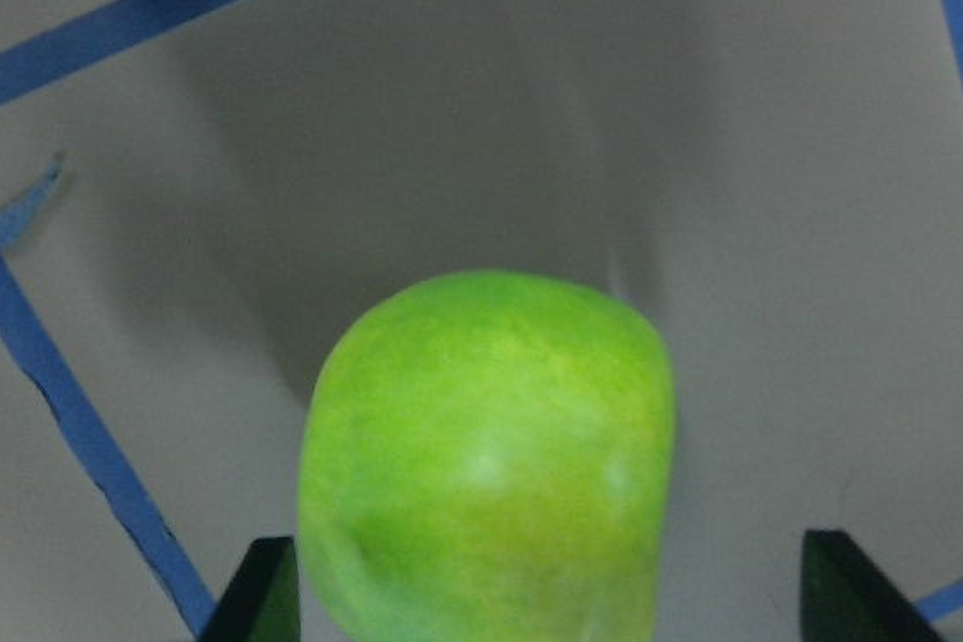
* **tool-frame planar TCP move to the bright yellow-green apple at <488, 447>:** 0.011 m to the left and 0.021 m up.
* **the bright yellow-green apple at <488, 447> depth value:** 0.157 m.
